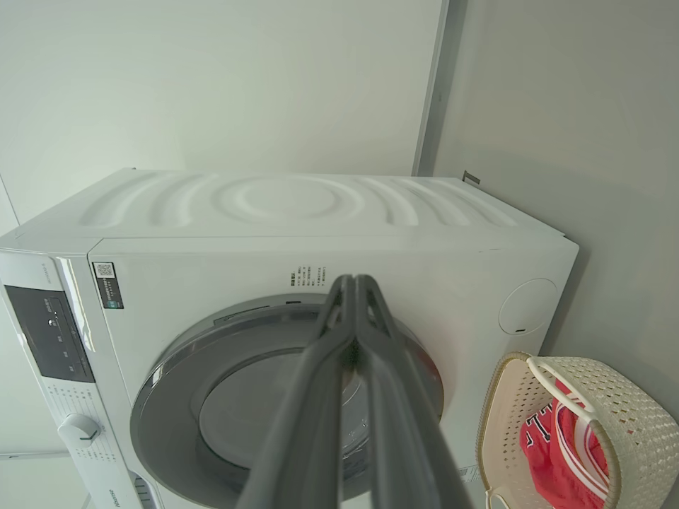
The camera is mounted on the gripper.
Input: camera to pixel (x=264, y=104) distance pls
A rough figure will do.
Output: Roughly 35 inches from the viewpoint.
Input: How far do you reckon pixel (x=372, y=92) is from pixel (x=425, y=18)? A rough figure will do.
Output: Looks like 8 inches.
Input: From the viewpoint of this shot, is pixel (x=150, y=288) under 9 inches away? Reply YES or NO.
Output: NO
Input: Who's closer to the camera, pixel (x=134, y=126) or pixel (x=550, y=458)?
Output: Going with pixel (x=550, y=458).
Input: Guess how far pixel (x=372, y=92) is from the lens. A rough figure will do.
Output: The depth is 36 inches.
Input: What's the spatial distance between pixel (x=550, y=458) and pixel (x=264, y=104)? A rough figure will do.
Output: Roughly 37 inches.
